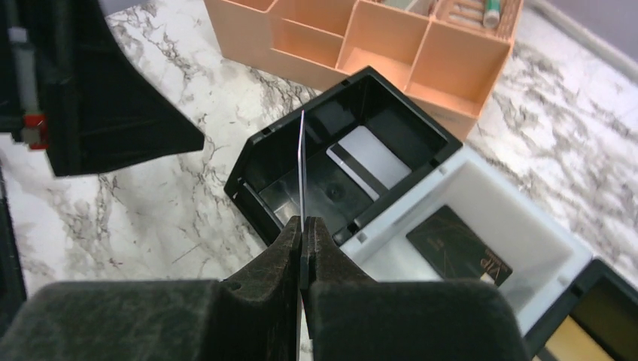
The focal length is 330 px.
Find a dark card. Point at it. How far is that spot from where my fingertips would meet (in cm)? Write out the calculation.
Where the fingertips would meet: pixel (306, 223), depth: about 14.9 cm
Dark card: pixel (451, 246), depth: about 30.7 cm
Ahead = object depth - fingertip depth = 30.7 - 14.9 = 15.8 cm
Right of the fingertips: about 12.9 cm
Down from the fingertips: about 4.2 cm
Straight-line distance = sqrt(ahead^2 + right^2 + down^2) = sqrt(15.8^2 + 12.9^2 + 4.2^2) = 20.8 cm
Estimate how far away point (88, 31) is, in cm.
14.0
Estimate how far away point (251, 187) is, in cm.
29.3
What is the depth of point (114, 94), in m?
0.165
